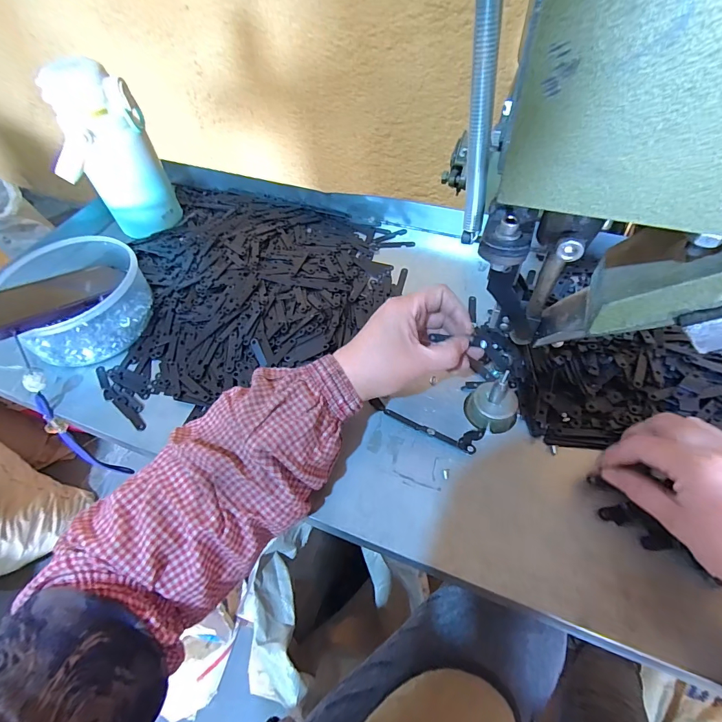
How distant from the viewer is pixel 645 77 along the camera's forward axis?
0.124 m

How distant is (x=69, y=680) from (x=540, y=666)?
43.6cm

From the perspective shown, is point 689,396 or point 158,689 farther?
point 689,396

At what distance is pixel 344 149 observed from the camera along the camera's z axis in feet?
4.169

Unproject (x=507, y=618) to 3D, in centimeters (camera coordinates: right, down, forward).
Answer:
(15.7, 27.6, 41.4)

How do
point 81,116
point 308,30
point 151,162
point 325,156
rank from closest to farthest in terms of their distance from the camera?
point 81,116 → point 151,162 → point 308,30 → point 325,156

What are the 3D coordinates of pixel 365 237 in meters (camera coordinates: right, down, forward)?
(0.007, -0.170, 0.531)

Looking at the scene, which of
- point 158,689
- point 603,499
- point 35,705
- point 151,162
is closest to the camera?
point 35,705

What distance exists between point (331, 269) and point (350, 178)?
0.990 m

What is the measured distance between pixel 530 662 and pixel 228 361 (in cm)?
45.1

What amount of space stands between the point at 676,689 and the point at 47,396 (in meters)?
1.128

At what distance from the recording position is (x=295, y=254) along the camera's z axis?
49.7cm

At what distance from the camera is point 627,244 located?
0.724 ft

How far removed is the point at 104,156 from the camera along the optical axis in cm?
47.0

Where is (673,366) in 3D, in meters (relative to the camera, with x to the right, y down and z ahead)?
(0.285, 0.005, 0.353)

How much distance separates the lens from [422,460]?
1.130 ft

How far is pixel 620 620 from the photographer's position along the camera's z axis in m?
0.269

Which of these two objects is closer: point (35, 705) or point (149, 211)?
point (35, 705)

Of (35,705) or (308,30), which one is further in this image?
(308,30)

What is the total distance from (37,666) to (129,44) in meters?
1.757

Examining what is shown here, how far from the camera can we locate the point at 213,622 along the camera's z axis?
0.807 m

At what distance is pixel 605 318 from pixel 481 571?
0.202m

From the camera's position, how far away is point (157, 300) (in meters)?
0.467
